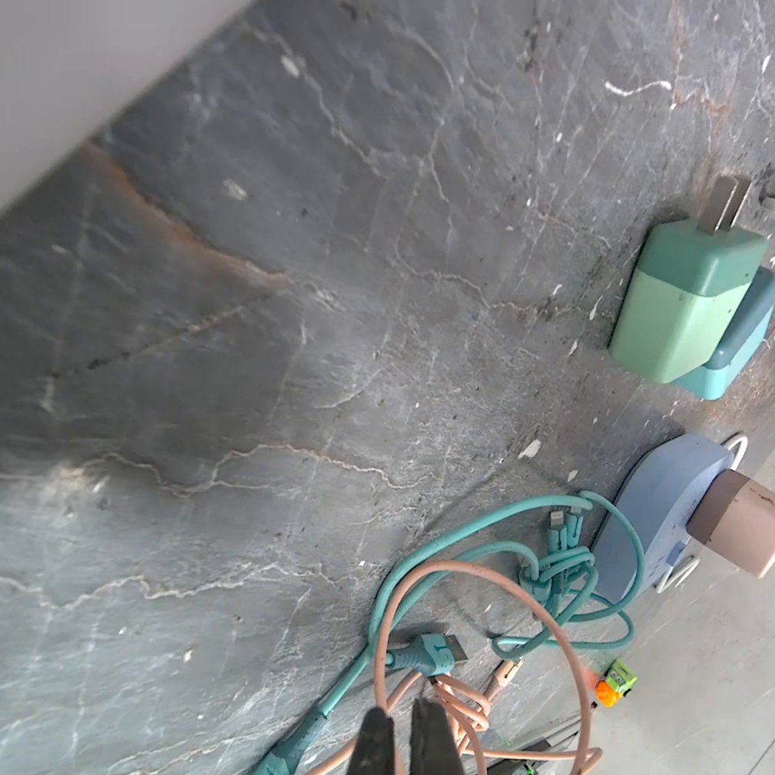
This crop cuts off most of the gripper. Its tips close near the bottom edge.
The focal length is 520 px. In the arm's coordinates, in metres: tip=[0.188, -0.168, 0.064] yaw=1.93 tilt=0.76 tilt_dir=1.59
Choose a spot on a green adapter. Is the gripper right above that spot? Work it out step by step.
Green adapter: pixel (700, 257)
Where the gripper would land: (257, 555)
Gap right in the image ≈ 0.149 m
Gap up in the image ≈ 0.037 m
Image right, in the arm's axes = (cos(yaw), sin(yaw)) = (cos(1.93), sin(1.93)) = (-0.352, 0.936)
Image up, in the arm's axes = (-sin(yaw), cos(yaw)) = (-0.936, -0.352)
Move = gap right × image right + gap up × image up = 0.149 × (-0.352, 0.936) + 0.037 × (-0.936, -0.352) = (-0.087, 0.126) m
New position = tip + move = (0.188, -0.168) + (-0.087, 0.126) = (0.101, -0.042) m
Length of the move = √((-0.087)² + 0.126²) = 0.153 m
Lined up (within 0.02 m)? 0.153 ≥ 0.02, so no
